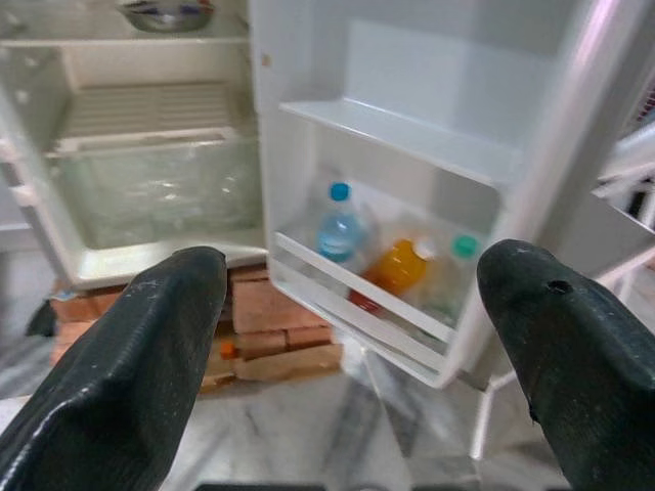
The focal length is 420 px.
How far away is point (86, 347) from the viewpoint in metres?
0.06

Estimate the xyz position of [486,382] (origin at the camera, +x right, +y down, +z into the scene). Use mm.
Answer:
(244, 213, 653)

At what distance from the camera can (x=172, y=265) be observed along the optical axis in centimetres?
8.2

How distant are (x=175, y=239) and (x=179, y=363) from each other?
0.89 m

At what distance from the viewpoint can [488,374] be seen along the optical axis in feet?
2.10

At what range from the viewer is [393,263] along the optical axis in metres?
0.61

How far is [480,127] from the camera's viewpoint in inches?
18.06

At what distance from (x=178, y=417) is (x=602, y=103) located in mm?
446

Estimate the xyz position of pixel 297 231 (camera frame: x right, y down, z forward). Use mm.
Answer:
(-58, -24, 731)

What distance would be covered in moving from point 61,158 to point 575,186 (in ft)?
2.61

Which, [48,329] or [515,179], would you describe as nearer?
[515,179]

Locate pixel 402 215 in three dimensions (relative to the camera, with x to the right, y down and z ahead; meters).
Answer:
(0.103, -0.043, 0.599)

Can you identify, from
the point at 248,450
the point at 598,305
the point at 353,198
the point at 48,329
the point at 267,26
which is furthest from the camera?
the point at 48,329

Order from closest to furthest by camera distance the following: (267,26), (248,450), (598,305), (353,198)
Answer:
(598,305)
(267,26)
(353,198)
(248,450)

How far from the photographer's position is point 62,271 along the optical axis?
783 millimetres

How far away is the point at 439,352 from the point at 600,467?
1.745ft

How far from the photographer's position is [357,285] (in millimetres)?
612

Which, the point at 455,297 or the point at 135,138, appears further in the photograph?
the point at 135,138

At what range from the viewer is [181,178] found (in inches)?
32.73

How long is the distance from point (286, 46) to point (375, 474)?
0.75 meters

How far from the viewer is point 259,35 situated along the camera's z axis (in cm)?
51.2

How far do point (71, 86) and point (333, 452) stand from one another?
0.92 meters

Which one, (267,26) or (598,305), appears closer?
(598,305)
